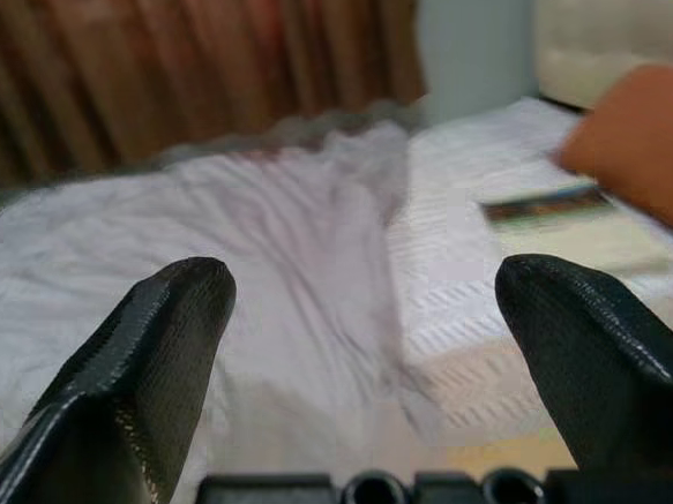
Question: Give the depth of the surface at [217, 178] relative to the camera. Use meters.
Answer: 1.283 m.

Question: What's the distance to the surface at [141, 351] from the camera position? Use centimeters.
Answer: 6.5 cm.

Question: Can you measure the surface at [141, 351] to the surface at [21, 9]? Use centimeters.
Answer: 147.0 cm.

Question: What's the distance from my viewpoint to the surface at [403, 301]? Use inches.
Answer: 26.0 in.

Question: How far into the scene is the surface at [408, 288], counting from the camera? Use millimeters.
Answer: 679 mm.

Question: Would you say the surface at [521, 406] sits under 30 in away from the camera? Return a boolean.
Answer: True

